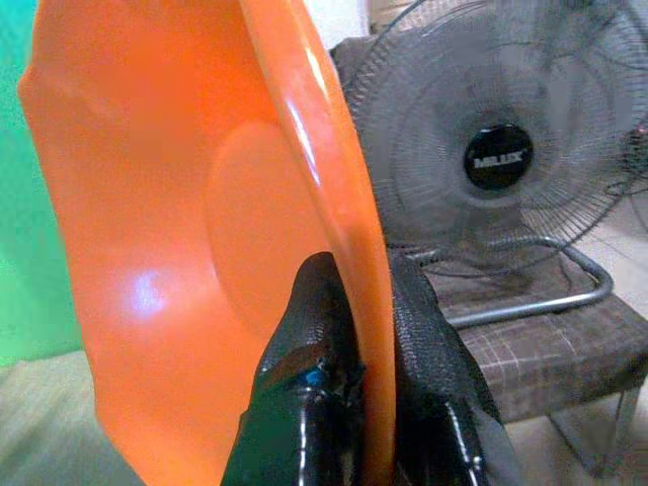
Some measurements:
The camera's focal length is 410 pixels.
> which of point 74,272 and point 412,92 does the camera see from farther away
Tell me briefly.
Point 412,92, I'd say.
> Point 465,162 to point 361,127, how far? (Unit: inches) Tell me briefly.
Best guess: 5.8 inches.
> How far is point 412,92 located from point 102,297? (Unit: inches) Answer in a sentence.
The distance is about 17.5 inches.
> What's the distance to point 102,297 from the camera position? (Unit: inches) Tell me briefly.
Looks like 7.7 inches.
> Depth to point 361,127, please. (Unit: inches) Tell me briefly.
About 21.9 inches.
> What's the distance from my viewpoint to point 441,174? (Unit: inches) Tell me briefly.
About 22.3 inches from the camera.
